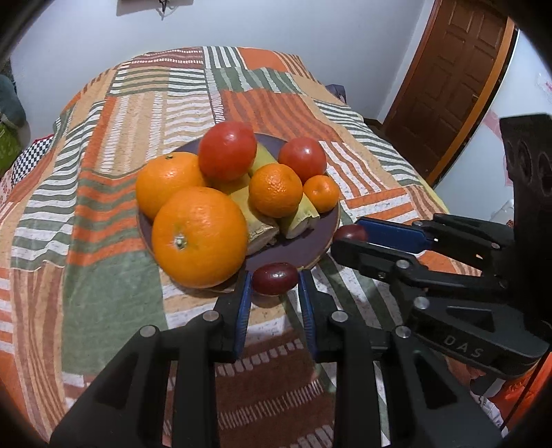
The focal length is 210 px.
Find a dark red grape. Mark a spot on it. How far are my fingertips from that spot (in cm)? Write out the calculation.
Where the fingertips would meet: pixel (276, 278), depth: about 13.1 cm
Dark red grape: pixel (275, 278), depth: about 11.8 cm
Forward = object depth - fingertip depth = 11.8 - 13.1 = -1.3 cm
Right of the fingertips: about 0.0 cm
Down from the fingertips: about -0.3 cm
Distance = sqrt(forward^2 + right^2 + down^2) = sqrt((-1.3)^2 + 0.0^2 + (-0.3)^2) = 1.3 cm
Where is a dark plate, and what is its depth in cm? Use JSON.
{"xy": [293, 248], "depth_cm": 17.3}
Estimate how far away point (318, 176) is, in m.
0.187
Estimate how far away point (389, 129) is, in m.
1.812
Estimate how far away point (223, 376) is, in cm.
10.7
